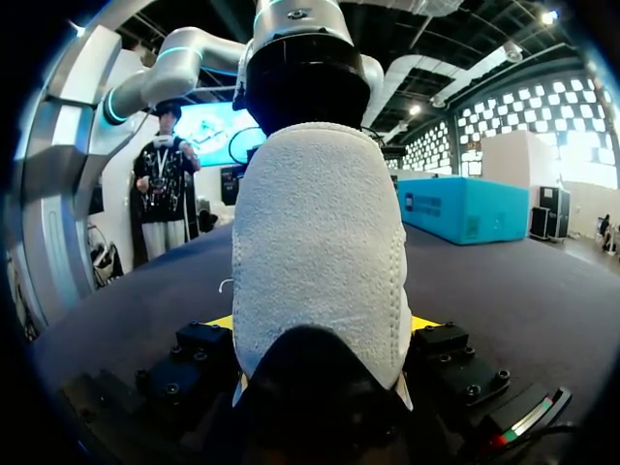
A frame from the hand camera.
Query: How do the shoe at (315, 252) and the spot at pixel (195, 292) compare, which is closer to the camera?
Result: shoe at (315, 252)
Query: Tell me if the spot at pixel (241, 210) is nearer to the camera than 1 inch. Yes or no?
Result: No
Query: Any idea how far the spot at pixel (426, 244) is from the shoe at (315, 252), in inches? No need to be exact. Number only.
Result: 15
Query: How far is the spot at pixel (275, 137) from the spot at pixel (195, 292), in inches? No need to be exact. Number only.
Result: 9
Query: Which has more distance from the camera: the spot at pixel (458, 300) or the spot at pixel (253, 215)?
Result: spot at pixel (458, 300)
